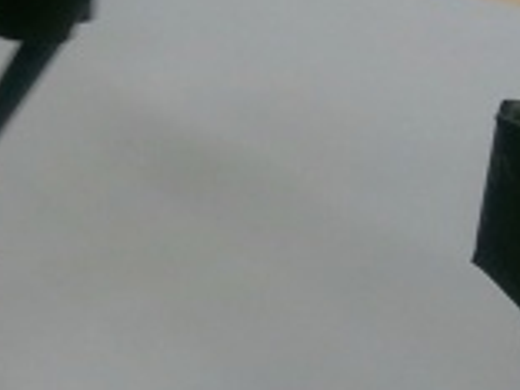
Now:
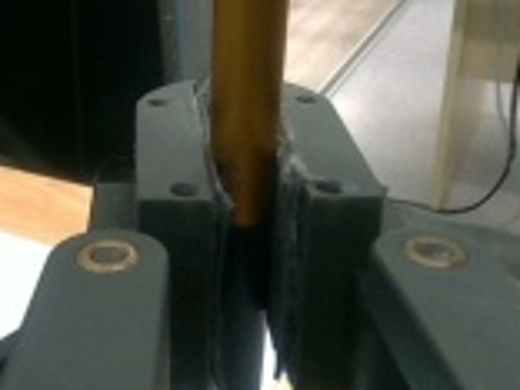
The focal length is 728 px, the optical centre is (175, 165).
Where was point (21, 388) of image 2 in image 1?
on the gripper
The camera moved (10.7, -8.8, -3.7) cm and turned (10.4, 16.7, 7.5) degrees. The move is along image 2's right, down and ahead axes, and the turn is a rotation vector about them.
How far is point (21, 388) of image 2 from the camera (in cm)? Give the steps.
Match in image 1: it moves with the camera, so can't triangulate
Depth by eye ≈ 5.7 cm
